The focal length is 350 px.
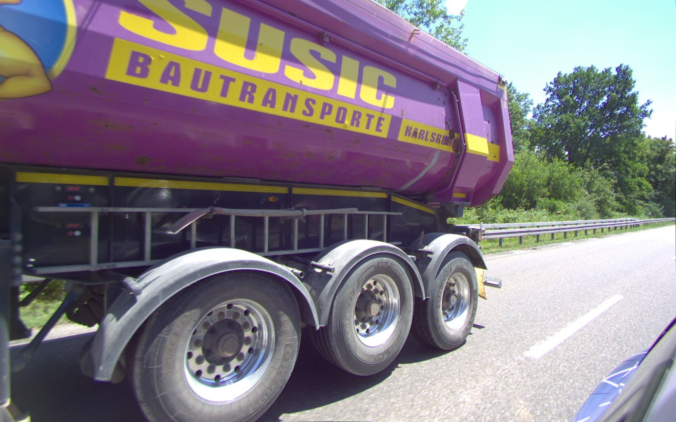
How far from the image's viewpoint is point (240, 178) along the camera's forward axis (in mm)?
2617

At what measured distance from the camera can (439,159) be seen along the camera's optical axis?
375 centimetres

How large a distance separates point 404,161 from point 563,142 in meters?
57.3

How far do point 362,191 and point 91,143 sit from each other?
221cm

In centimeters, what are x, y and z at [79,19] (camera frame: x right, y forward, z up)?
(-118, 162, 84)

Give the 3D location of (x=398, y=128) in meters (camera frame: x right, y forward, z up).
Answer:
(0.59, 3.18, 0.69)

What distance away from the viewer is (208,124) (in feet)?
7.09

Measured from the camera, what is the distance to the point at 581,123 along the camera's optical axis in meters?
47.7

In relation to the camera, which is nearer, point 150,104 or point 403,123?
point 150,104

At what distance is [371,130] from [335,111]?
44cm

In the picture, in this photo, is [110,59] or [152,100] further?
[152,100]

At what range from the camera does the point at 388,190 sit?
3.70 m

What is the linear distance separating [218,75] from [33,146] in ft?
3.37

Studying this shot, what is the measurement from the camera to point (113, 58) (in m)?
1.72

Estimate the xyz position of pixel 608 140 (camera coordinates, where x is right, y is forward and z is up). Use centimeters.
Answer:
(3893, 4955, 906)

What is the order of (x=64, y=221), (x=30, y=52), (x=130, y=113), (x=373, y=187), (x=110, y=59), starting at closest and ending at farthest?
(x=30, y=52)
(x=110, y=59)
(x=130, y=113)
(x=64, y=221)
(x=373, y=187)

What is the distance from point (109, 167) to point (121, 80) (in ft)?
1.78

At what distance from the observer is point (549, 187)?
3120 cm

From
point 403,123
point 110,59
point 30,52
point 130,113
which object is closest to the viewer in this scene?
point 30,52

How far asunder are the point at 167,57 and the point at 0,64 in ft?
2.25

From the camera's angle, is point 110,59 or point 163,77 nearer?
point 110,59

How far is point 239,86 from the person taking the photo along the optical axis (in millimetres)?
2167

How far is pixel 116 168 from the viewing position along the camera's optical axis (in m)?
2.07
